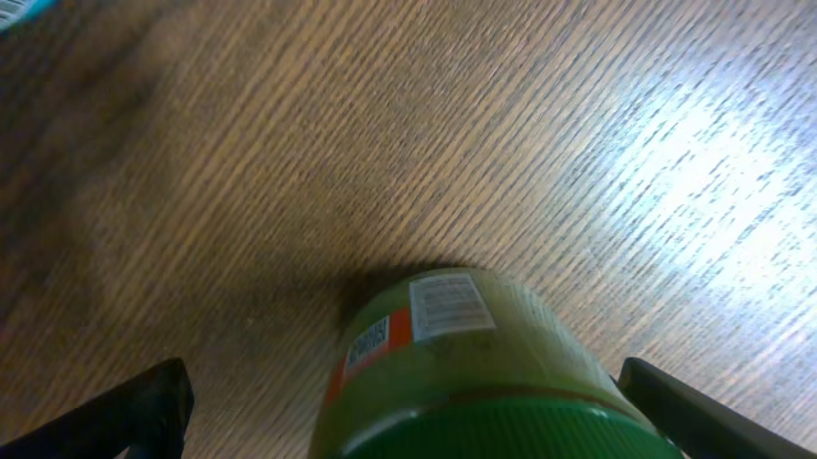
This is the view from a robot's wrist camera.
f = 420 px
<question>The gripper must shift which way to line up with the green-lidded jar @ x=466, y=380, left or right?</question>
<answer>Right, that's it.</answer>
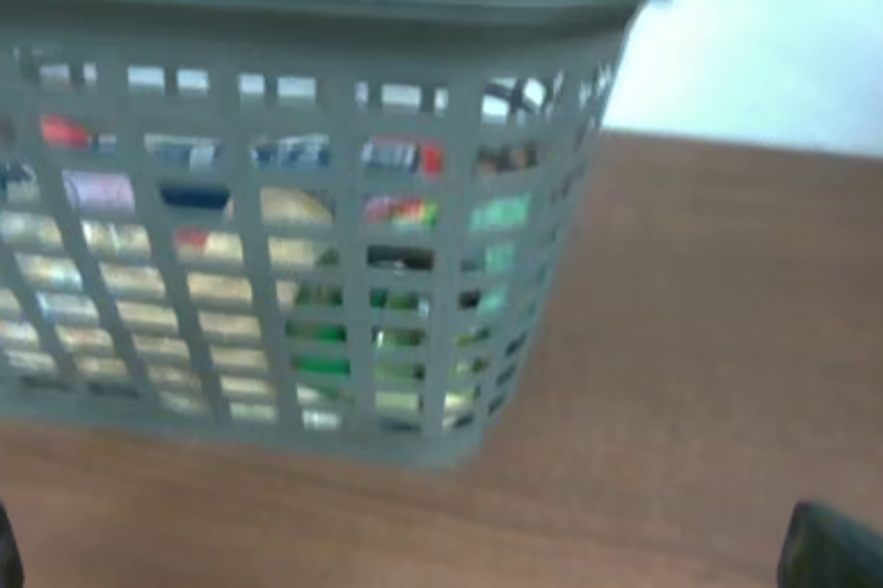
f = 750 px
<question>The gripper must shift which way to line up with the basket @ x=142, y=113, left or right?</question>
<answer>Left, that's it.</answer>
